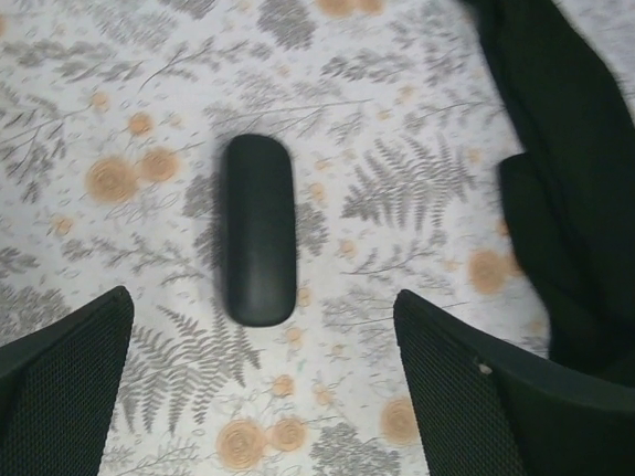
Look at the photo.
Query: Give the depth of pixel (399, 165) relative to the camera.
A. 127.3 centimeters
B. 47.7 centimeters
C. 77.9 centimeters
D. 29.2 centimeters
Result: B
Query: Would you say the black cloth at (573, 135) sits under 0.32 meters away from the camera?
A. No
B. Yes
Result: A
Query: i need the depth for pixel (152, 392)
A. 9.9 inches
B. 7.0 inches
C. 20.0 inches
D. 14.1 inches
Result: D
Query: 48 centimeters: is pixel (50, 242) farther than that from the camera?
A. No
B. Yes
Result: A
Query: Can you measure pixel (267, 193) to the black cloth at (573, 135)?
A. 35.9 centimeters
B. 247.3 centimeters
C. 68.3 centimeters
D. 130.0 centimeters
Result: A
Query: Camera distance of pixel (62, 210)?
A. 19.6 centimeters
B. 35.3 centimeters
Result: B
